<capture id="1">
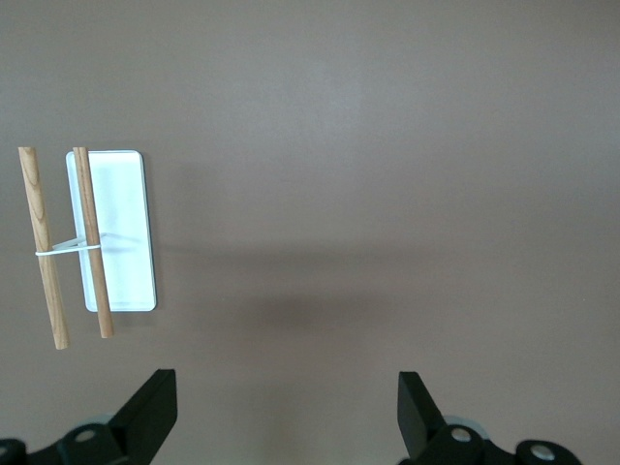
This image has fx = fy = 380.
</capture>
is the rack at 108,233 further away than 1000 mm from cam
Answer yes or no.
No.

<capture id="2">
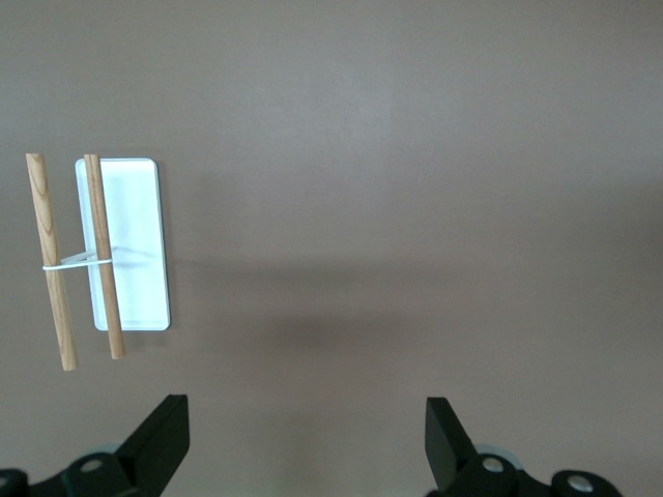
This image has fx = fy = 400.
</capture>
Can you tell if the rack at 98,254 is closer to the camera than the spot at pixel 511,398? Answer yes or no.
Yes.

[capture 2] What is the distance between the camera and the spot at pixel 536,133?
525 mm.

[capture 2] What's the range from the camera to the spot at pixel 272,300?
569 mm.

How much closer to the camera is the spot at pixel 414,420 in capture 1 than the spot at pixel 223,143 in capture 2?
405 mm.

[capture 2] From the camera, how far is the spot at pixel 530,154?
531 mm.

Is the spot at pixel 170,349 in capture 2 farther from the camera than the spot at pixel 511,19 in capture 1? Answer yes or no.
Yes.

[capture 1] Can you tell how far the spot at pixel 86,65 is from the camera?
515 mm.

